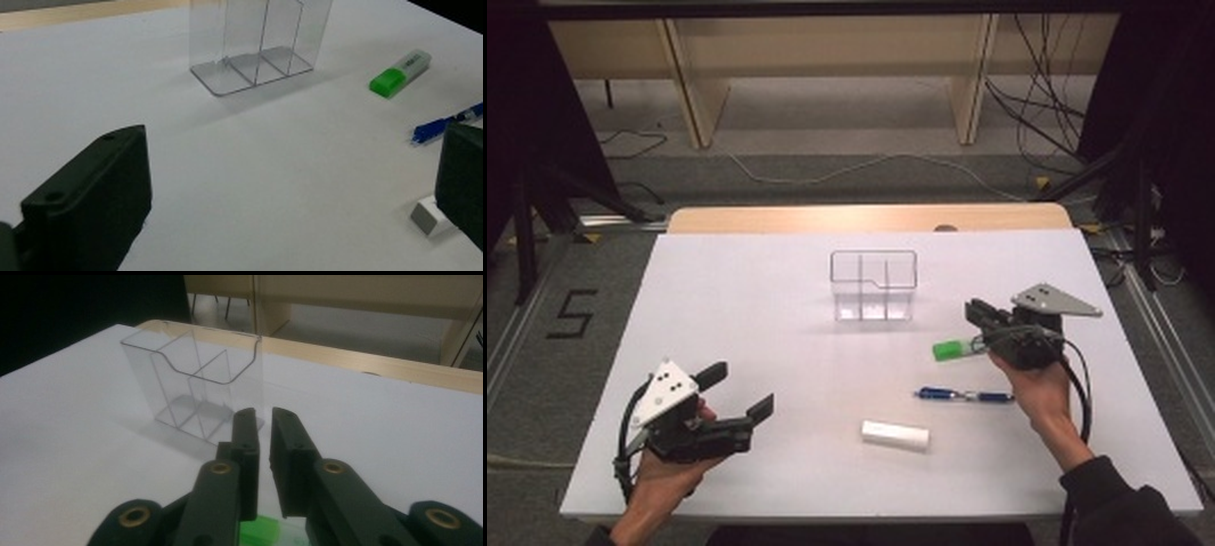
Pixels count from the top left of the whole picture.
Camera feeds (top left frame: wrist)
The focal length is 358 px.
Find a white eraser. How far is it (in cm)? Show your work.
Position in the image: (426, 215)
Opposite edges: (419, 202), (437, 231)
Size in pixels = √((437 - 419)² + (231 - 202)²) = 34 px
Actual size ≈ 2.1 cm
Depth = focal length × actual size / size in pixels = 358 × 2.1 / 34 = 22.1 cm
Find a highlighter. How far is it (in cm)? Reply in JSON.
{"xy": [398, 71], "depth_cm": 38.8}
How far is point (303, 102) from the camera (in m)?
0.343
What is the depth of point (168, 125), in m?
0.290
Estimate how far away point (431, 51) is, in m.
0.479
